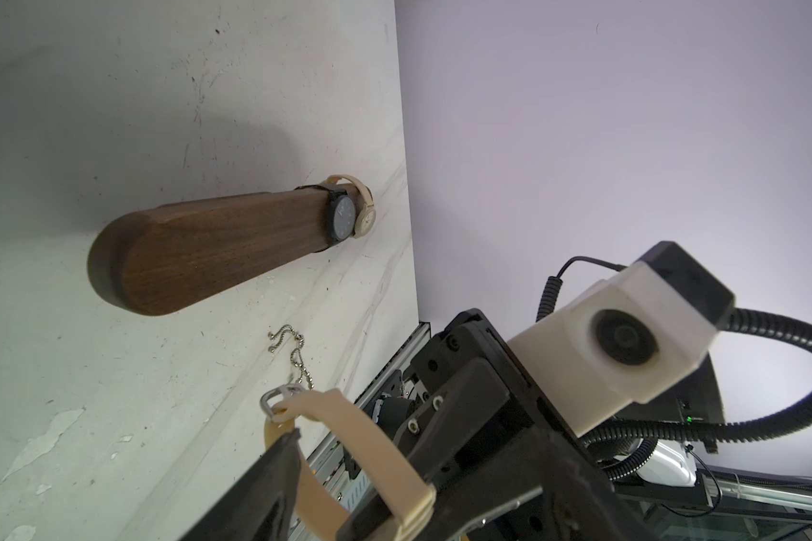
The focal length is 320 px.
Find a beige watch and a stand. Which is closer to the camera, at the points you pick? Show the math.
Beige watch: pixel (349, 432), depth: about 10.6 cm
Stand: pixel (211, 253), depth: about 18.5 cm
Compare the depths: 10.6 < 18.5
Closer to the camera: beige watch
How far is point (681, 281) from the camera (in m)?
0.106
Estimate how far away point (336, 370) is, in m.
0.442
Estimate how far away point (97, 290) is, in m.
0.150
